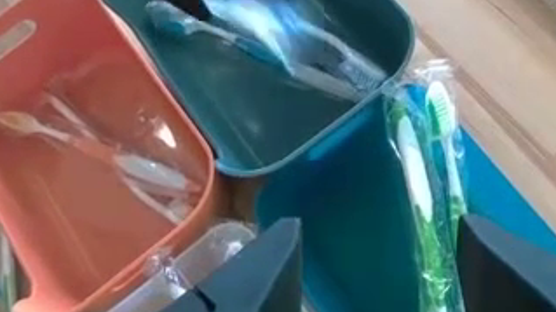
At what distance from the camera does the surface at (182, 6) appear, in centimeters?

Approximately 28.7 centimeters.

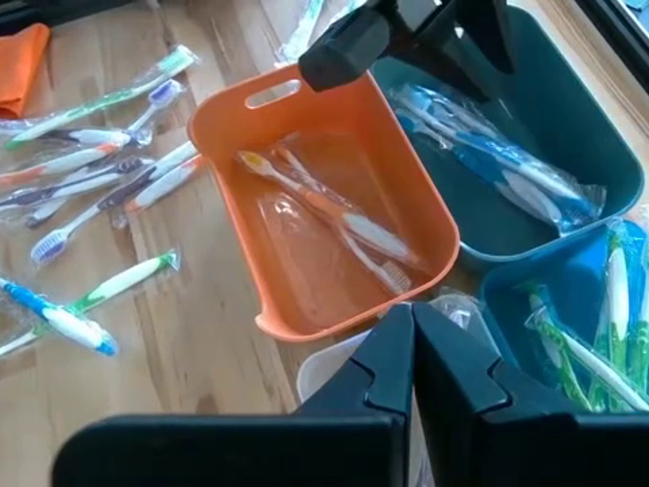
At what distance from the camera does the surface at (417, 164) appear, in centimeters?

Approximately 30.5 centimeters.

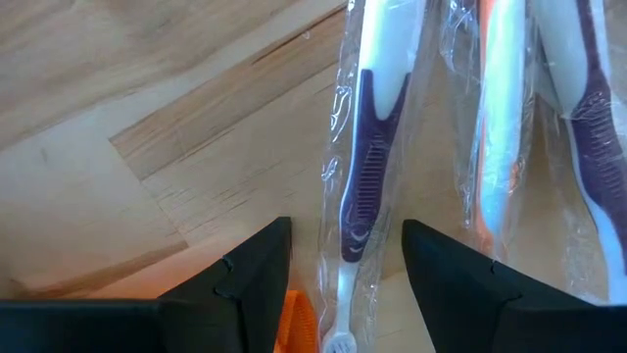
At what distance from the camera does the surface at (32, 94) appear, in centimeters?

Approximately 9.1 centimeters.

